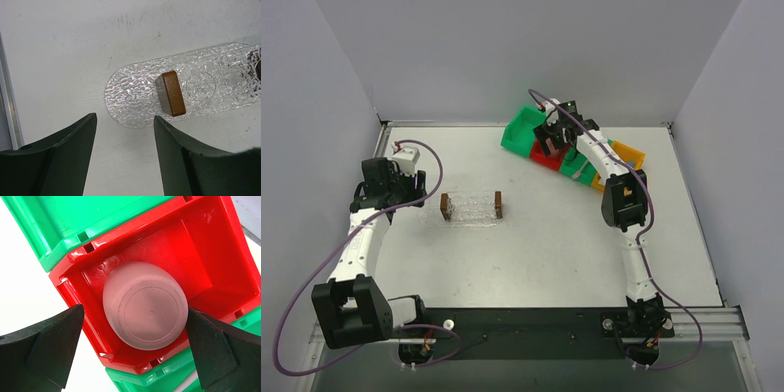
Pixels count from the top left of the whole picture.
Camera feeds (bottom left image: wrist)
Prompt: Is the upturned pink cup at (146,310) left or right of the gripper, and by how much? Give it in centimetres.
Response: 0.9 centimeters right

